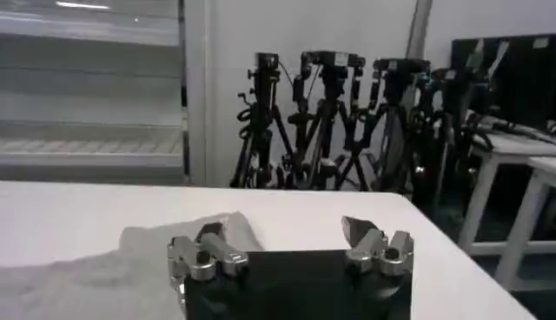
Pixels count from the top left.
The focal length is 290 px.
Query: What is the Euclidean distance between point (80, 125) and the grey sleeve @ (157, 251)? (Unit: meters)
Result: Around 1.068 meters, point to point.
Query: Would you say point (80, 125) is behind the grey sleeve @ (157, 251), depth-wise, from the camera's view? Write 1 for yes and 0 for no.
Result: 1
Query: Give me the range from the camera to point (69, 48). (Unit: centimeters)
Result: Approximately 111.1 centimeters.
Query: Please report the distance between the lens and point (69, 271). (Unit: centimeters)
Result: Somewhere near 32.6 centimeters.
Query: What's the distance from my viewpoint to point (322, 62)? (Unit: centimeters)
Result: 104.2 centimeters, roughly.
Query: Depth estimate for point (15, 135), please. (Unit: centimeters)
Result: Estimated at 100.7 centimeters.
